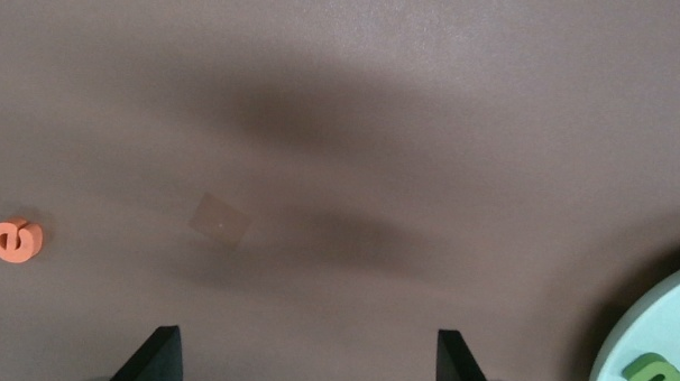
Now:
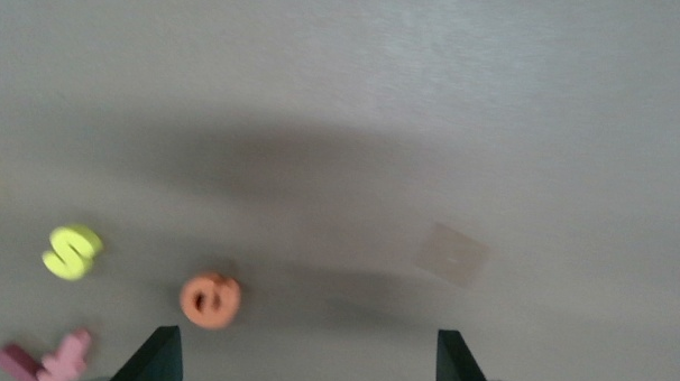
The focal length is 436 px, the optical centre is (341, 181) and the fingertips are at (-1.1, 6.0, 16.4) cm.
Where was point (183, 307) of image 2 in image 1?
out of view
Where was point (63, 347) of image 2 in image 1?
out of view
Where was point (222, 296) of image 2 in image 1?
[23, 238]
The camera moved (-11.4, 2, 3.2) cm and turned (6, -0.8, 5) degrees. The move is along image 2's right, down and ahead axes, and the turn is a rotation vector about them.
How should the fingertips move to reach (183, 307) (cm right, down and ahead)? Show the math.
Same point in image 1: out of view, so can't triangulate
Estimated depth ≈ 21.0 cm
Right of the camera ≈ -7.7 cm
Down from the camera ≈ 6.2 cm
From the fingertips = (right, down, depth) − fingertips = (-7.7, 6.2, 21.0) − (-1.1, 6.0, 16.4) = (-6.6, 0.2, 4.6) cm
Between the fingers? no
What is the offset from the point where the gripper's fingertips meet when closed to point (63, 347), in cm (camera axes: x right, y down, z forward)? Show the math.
Same point in image 1: out of view, so can't triangulate
Estimated depth ≈ 21.6 cm
Right of the camera ≈ -14.0 cm
Down from the camera ≈ 8.4 cm
From the fingertips = (right, down, depth) − fingertips = (-14.0, 8.4, 21.6) − (-1.1, 6.0, 16.4) = (-12.9, 2.4, 5.2) cm
Between the fingers? no
